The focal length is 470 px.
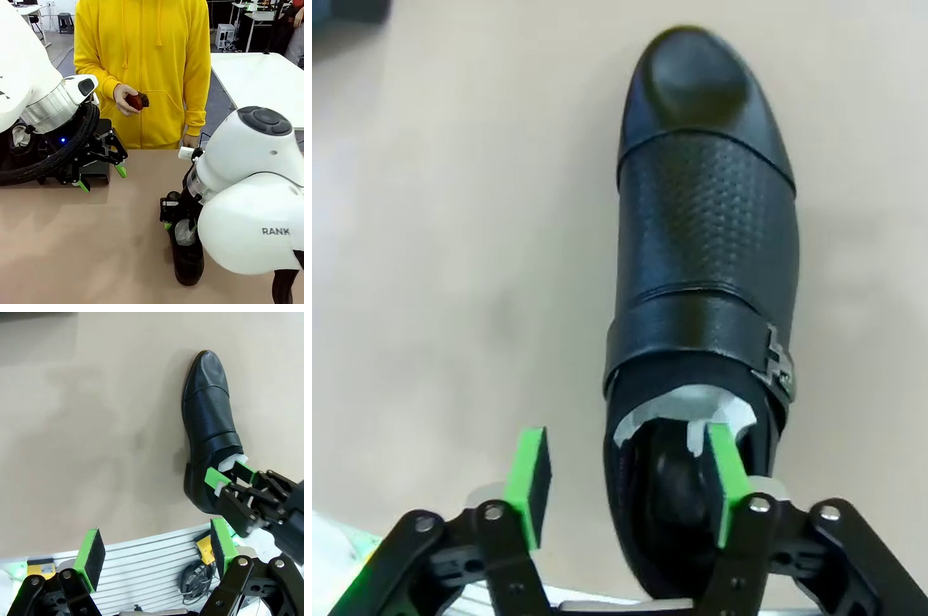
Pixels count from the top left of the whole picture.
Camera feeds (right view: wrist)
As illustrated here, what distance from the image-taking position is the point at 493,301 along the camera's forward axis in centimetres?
27.1

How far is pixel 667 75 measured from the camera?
0.657 feet

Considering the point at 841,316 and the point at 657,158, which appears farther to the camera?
the point at 841,316

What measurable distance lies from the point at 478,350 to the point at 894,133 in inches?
10.72

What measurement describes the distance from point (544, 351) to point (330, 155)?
0.727ft

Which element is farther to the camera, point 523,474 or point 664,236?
point 664,236

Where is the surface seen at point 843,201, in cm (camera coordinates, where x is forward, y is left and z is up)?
(22.1, -11.7, 5.6)

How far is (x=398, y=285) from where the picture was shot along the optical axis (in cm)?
28.6

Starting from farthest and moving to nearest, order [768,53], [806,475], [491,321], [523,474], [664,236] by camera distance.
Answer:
[491,321] → [806,475] → [768,53] → [664,236] → [523,474]

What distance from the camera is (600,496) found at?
0.273 meters

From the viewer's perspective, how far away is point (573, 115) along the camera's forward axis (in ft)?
0.809

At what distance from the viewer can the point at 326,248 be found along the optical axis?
0.978 feet

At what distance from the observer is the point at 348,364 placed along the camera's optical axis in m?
0.305

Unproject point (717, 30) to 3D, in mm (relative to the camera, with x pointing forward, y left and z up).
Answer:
(223, -53, 153)

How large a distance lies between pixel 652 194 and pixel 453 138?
149 mm

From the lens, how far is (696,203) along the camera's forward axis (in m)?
0.182

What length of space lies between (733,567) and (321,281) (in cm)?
34.1
